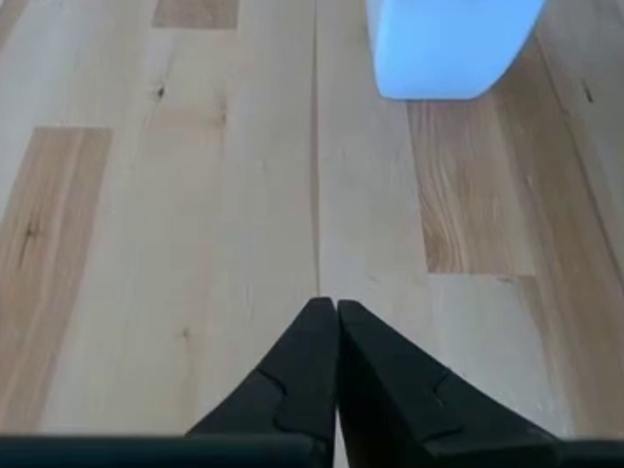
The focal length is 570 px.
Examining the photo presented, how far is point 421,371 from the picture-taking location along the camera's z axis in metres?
0.075

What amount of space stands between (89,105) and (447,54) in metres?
0.165

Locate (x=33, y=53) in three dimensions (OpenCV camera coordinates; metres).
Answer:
(-0.141, -0.092, 0.277)

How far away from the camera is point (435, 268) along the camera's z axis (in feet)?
0.737

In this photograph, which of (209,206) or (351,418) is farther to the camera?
(209,206)

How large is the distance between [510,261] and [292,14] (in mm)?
174

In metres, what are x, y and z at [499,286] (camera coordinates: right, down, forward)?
(0.072, 0.020, 0.222)

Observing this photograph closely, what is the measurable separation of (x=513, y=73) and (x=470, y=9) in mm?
76

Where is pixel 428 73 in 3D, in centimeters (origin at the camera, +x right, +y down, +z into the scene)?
(5.2, -7.2, 25.5)

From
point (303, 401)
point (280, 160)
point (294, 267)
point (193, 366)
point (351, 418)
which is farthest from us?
point (280, 160)

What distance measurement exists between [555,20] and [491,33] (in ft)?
0.343

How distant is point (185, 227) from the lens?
228 millimetres

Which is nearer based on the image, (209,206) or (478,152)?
(209,206)

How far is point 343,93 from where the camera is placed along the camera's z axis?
273mm

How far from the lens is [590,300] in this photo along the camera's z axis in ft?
0.726

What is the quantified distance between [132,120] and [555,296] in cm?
19.5

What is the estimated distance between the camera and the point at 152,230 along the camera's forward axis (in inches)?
8.89

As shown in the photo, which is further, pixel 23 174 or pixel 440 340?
pixel 23 174

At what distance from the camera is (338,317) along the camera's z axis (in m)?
0.095

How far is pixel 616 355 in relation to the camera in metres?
0.210

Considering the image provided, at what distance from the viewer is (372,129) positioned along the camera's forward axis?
26.1 cm

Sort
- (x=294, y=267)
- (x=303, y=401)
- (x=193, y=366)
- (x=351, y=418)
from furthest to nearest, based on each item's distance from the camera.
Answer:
1. (x=294, y=267)
2. (x=193, y=366)
3. (x=351, y=418)
4. (x=303, y=401)

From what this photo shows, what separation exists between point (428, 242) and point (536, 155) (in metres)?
0.072
